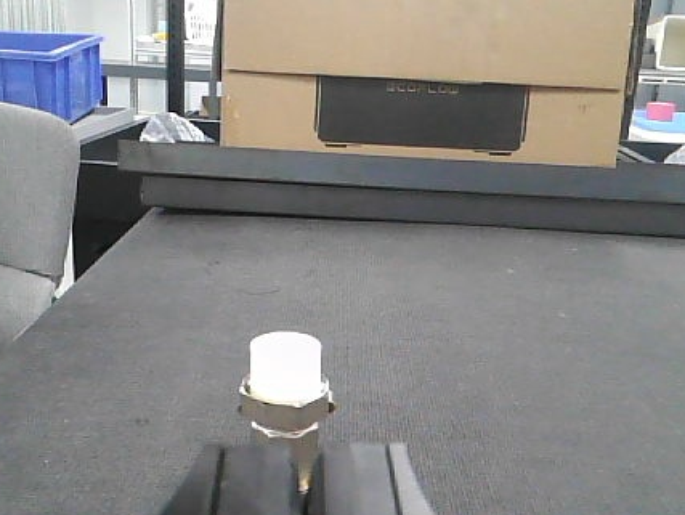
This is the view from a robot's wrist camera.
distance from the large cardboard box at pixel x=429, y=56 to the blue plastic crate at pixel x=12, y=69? ~761 mm
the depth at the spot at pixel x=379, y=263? ~799 mm
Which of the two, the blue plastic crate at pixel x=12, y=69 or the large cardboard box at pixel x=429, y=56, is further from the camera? the blue plastic crate
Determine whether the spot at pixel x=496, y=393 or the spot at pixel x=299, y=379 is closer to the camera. the spot at pixel x=299, y=379
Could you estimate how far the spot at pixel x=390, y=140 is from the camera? ~891 mm
